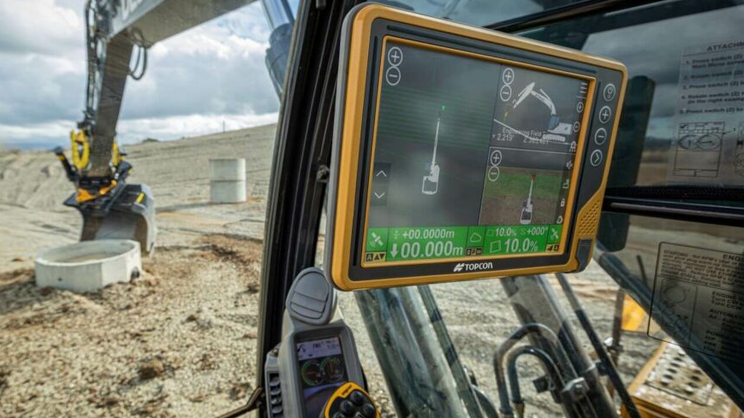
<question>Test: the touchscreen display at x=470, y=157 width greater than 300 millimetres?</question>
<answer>No</answer>
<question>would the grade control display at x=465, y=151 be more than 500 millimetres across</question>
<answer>No</answer>
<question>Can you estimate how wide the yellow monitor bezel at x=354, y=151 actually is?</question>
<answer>234 millimetres</answer>
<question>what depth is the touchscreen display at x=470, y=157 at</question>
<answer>Somewhere near 419 millimetres.</answer>
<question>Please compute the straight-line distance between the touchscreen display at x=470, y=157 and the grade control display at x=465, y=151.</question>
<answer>About 9 millimetres, straight-line.</answer>
